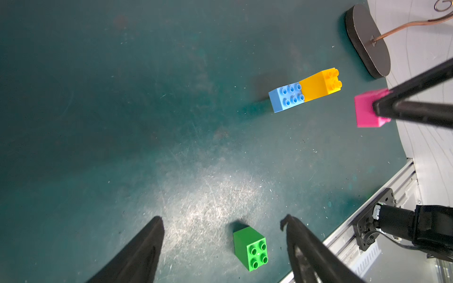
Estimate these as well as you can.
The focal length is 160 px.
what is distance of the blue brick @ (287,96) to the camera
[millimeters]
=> 231
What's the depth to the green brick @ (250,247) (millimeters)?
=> 206
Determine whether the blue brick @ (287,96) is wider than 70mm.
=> No
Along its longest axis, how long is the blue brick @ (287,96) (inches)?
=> 1.9
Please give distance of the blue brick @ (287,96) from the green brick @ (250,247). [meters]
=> 0.199
